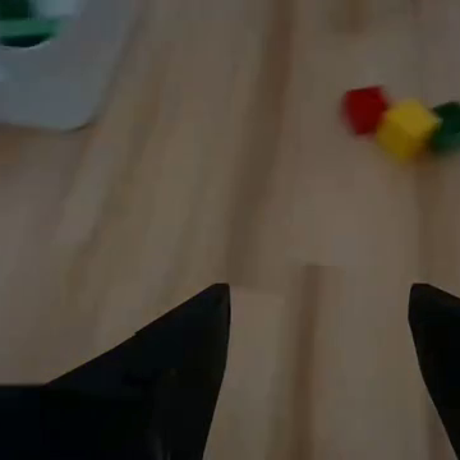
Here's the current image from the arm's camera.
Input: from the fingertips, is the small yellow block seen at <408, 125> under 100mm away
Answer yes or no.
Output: no
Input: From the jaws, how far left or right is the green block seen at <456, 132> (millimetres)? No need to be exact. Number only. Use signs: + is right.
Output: 121
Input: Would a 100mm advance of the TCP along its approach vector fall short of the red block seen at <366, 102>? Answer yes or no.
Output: yes
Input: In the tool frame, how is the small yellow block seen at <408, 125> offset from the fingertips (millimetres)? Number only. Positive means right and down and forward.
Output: [80, -26, 223]
